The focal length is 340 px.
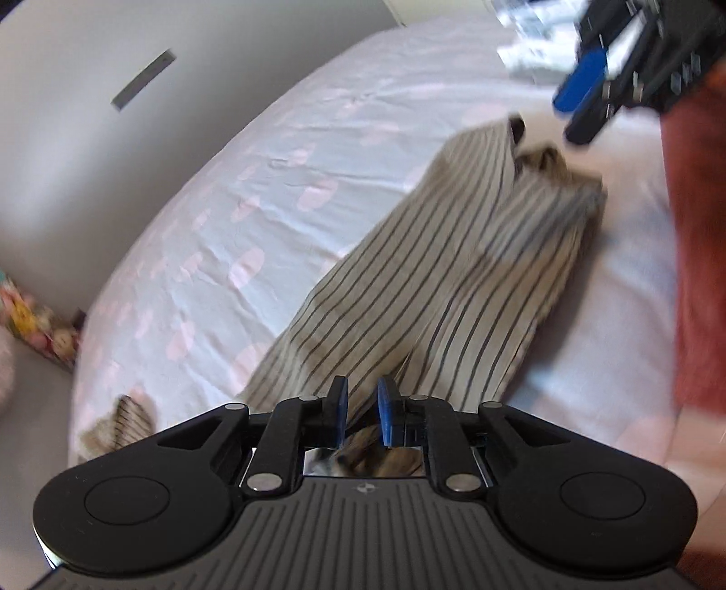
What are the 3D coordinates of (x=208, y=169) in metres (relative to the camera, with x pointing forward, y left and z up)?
(0.977, 0.523, 0.448)

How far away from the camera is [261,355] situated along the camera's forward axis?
1.118ft

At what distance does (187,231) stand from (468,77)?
2.206 ft

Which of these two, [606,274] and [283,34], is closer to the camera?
[606,274]

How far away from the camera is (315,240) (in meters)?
0.40

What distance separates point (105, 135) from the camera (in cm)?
126.4

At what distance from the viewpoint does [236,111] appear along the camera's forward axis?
5.367ft

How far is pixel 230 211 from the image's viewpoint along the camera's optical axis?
1.992 ft

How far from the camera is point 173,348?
0.45 meters

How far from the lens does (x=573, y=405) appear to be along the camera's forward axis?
181mm

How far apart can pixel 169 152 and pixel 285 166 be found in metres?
1.47

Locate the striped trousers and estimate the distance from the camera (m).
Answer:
[408,282], 0.237 m

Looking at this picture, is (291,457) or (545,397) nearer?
(291,457)

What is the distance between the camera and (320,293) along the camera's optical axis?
0.26 m

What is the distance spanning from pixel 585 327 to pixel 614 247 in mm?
77

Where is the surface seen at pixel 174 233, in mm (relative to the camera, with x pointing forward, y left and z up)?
(759, 494, 181)

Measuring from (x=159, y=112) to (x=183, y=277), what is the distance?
1.54m

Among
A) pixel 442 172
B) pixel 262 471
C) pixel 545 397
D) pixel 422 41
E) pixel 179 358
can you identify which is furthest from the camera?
pixel 422 41

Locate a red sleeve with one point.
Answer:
[698,254]
